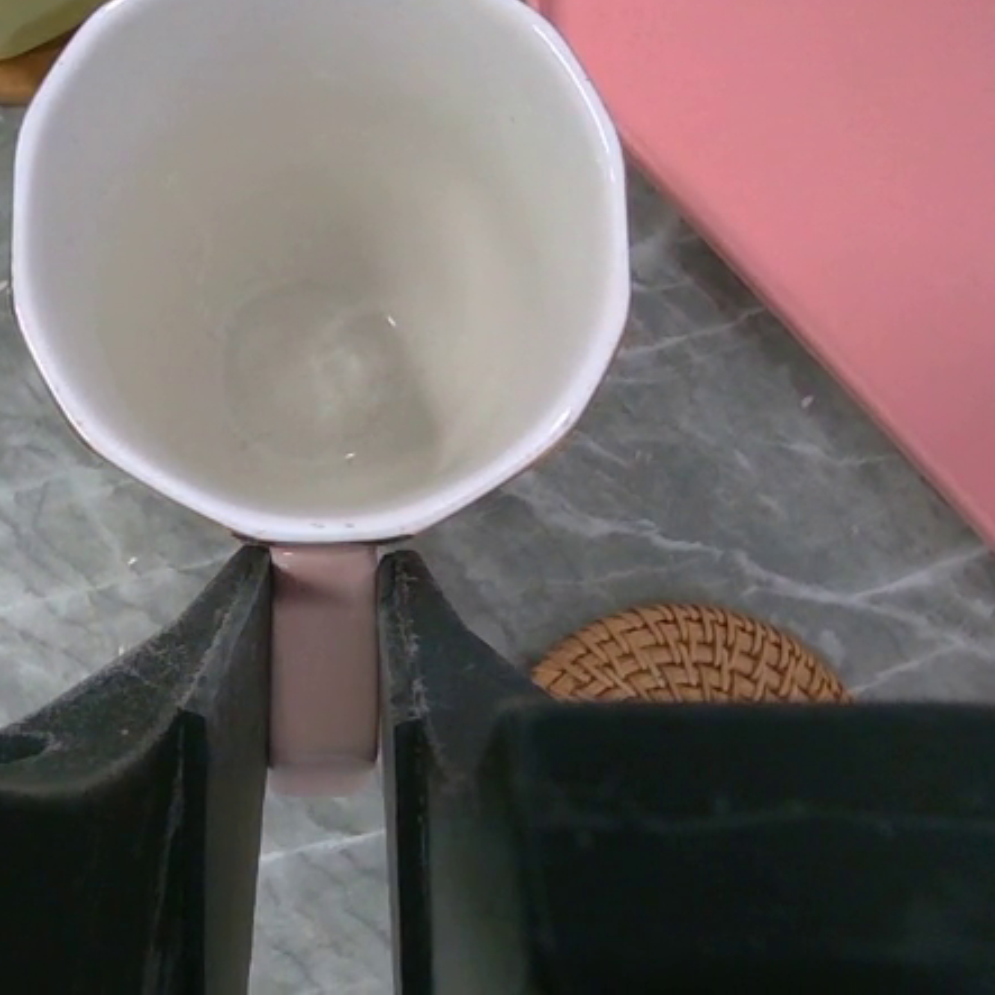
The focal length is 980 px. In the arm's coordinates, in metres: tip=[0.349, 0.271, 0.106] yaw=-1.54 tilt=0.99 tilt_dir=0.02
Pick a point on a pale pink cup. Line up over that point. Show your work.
Pale pink cup: pixel (322, 259)
Where the gripper would land: (332, 573)
Offset right in the picture ≈ -0.003 m
Offset up in the picture ≈ 0.056 m
Picture right, in the arm's axes = (cos(yaw), sin(yaw)) = (cos(-1.54), sin(-1.54)) = (0.031, -1.000)
Picture up, in the arm's axes = (-sin(yaw), cos(yaw)) = (1.000, 0.031)
Move = offset right × picture right + offset up × picture up = -0.003 × (0.031, -1.000) + 0.056 × (1.000, 0.031) = (0.056, 0.005) m
Goal = tip + move = (0.349, 0.271) + (0.056, 0.005) = (0.405, 0.276) m
Length of the move = √(0.056² + 0.005²) = 0.056 m
Lined up before moving (within 0.02 m)? 0.056 ≥ 0.02, so no
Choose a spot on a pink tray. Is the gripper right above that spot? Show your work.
Pink tray: pixel (957, 113)
Where the gripper would land: (332, 573)
Offset right in the picture ≈ 0.161 m
Offset up in the picture ≈ 0.118 m
Picture right, in the arm's axes = (cos(yaw), sin(yaw)) = (cos(-1.54), sin(-1.54)) = (0.031, -1.000)
Picture up, in the arm's axes = (-sin(yaw), cos(yaw)) = (1.000, 0.031)
Move = offset right × picture right + offset up × picture up = 0.161 × (0.031, -1.000) + 0.118 × (1.000, 0.031) = (0.123, -0.157) m
Goal = tip + move = (0.349, 0.271) + (0.123, -0.157) = (0.472, 0.114) m
Length of the move = √(0.123² + (-0.157)²) = 0.199 m
Lined up (within 0.02 m)? 0.199 ≥ 0.02, so no
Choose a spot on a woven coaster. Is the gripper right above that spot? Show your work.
Woven coaster: pixel (665, 652)
Where the gripper would land: (332, 573)
Offset right in the picture ≈ 0.078 m
Offset up in the picture ≈ -0.020 m
Picture right, in the arm's axes = (cos(yaw), sin(yaw)) = (cos(-1.54), sin(-1.54)) = (0.031, -1.000)
Picture up, in the arm's axes = (-sin(yaw), cos(yaw)) = (1.000, 0.031)
Move = offset right × picture right + offset up × picture up = 0.078 × (0.031, -1.000) + (-0.020) × (1.000, 0.031) = (-0.018, -0.079) m
Goal = tip + move = (0.349, 0.271) + (-0.018, -0.079) = (0.331, 0.192) m
Length of the move = √((-0.018)² + (-0.079)²) = 0.081 m
Lined up (within 0.02 m)? 0.081 ≥ 0.02, so no
